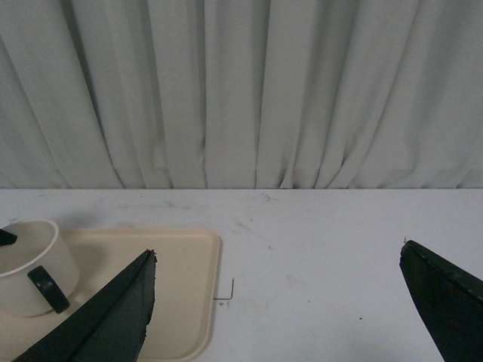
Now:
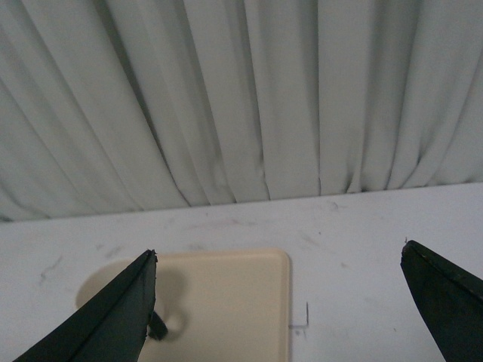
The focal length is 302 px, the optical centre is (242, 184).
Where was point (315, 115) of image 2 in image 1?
[258, 108]
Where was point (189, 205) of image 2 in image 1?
[123, 186]
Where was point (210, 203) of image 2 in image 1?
[145, 185]
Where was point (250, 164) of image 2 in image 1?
[191, 148]
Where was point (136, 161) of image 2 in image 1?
[71, 130]
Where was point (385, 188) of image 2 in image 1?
[313, 186]
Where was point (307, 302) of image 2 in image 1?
[233, 278]
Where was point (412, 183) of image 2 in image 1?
[336, 184]
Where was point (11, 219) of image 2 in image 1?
out of view
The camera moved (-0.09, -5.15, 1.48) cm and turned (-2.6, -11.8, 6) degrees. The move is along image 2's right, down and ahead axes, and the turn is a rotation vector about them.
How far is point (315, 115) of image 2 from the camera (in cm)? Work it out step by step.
Match in image 1: (258, 108)
Lens distortion: small
Without the rotation = (258, 108) rotated by (2.6, 11.8, -6) degrees = (313, 86)
Disparity in y = 86 − 115 = -29 px
Pixels from centre = 86 − 184 = -98 px
Depth = (focal length × move down − pixels from centre × move ahead) / disparity = (302 × (-5.15) − (-98) × 1.48) / (-29) = (-1555.3 − (-145.04)) / (-29) = -1410.26 / (-29) = 48.6 cm
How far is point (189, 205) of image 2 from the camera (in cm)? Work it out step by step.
Match in image 1: (123, 186)
Lens distortion: small
Without the rotation = (123, 186) rotated by (2.6, 11.8, -6) degrees = (190, 181)
Disparity in y = 181 − 205 = -24 px
Pixels from centre = 181 − 184 = -3 px
Depth = (focal length × move down − pixels from centre × move ahead) / disparity = (302 × (-5.15) − (-3) × 1.48) / (-24) = (-1555.3 − (-4.44)) / (-24) = -1550.86 / (-24) = 64.6 cm
